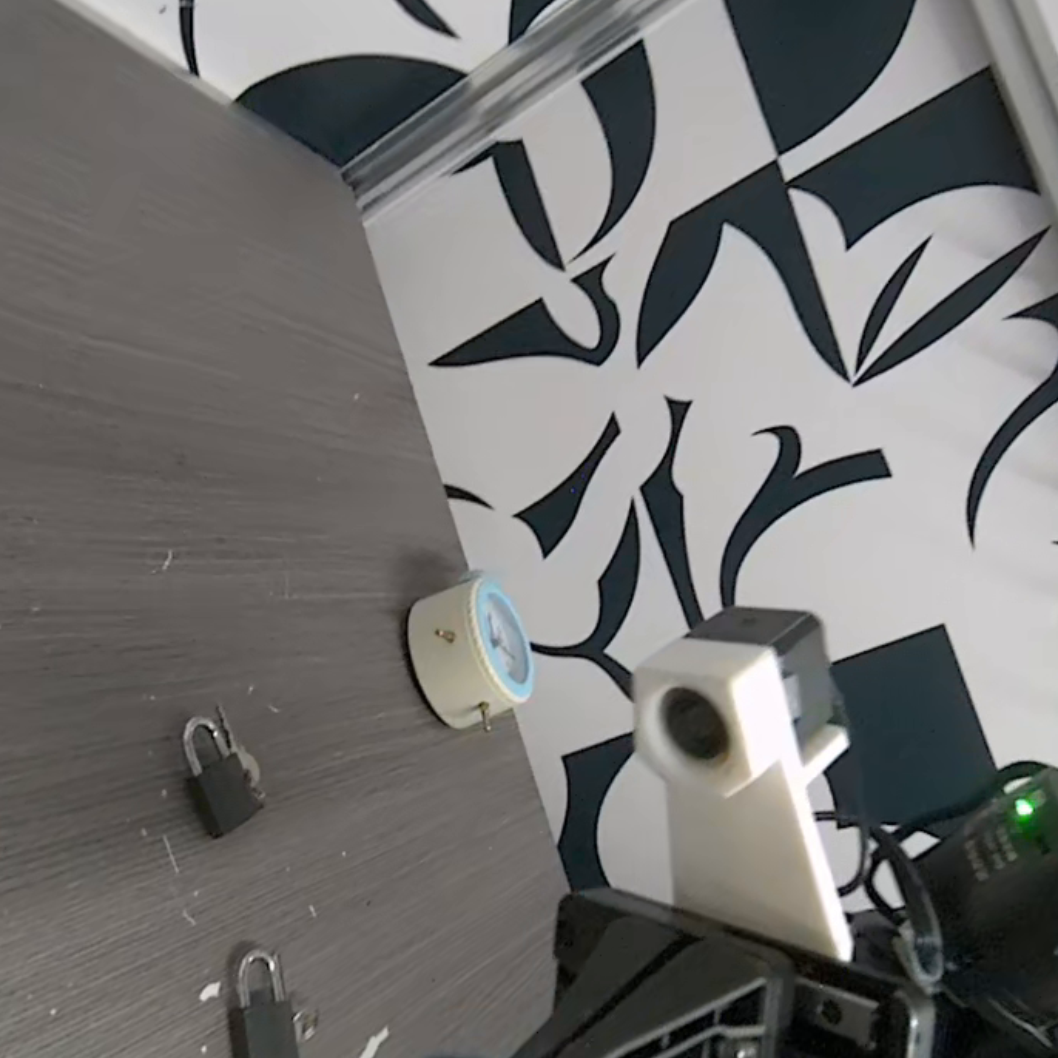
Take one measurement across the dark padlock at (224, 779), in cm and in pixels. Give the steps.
Actual size: about 5.3 cm
Edges: (203, 716), (240, 826)
Size in pixels = sqrt((240 - 203)^2 + (826 - 716)^2) = 116 px
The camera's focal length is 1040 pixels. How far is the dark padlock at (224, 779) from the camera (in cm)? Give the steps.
Depth = focal length * actual size / size in pixels = 1040 * 5.3 / 116 = 47.5 cm
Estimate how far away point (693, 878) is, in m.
0.291
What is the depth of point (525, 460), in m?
0.832
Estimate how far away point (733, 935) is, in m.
0.277
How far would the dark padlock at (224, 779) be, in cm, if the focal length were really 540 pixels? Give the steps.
Depth = focal length * actual size / size in pixels = 540 * 5.3 / 116 = 24.7 cm
